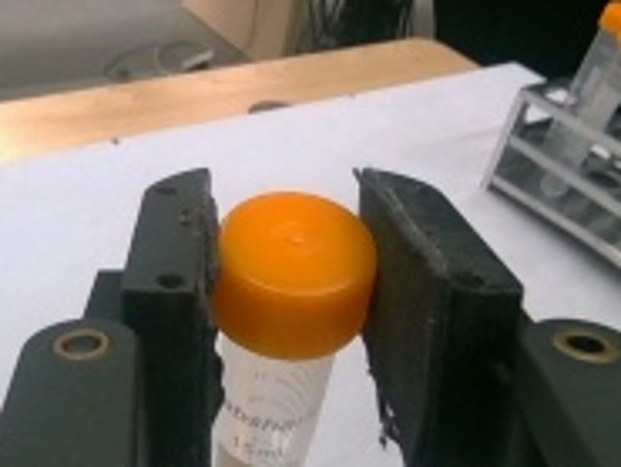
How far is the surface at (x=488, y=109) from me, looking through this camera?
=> Estimated at 59.8cm.
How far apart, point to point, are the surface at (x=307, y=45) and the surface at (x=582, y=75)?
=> approx 157.0cm
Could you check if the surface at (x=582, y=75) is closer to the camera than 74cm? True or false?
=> true
